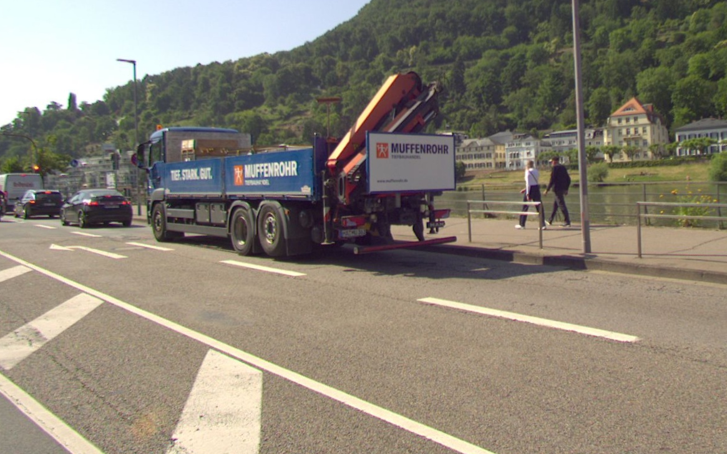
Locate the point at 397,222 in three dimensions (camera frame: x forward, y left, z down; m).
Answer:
(10.89, -0.60, -0.09)

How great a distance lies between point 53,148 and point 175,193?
50.7m

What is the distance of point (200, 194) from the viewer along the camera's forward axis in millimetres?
15016

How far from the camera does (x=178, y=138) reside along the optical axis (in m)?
17.2

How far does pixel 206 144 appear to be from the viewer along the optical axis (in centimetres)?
1568

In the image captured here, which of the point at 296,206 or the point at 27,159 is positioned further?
the point at 27,159

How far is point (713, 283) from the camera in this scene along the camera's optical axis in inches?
329

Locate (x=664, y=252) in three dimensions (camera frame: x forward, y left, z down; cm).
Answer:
(1064, -537, 47)

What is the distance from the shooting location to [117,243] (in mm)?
18538

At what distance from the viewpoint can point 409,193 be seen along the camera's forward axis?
10513 mm

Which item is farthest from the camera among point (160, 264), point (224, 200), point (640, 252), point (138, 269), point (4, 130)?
point (4, 130)

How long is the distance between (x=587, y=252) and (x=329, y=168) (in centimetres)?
476

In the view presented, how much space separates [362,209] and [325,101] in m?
1.95

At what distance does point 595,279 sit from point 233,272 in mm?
6153

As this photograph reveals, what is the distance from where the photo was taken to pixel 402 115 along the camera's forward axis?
1094 cm

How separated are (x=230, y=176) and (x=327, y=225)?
123 inches

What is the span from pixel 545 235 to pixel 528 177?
1509mm

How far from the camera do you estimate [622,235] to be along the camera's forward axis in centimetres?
1333

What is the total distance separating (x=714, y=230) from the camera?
1329 cm

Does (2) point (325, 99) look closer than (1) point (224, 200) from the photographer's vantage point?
Yes

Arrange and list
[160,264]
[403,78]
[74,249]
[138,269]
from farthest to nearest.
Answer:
[74,249] → [160,264] → [138,269] → [403,78]

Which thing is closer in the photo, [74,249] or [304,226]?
[304,226]

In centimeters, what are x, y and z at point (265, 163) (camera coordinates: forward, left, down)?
(1239, 189, -122)
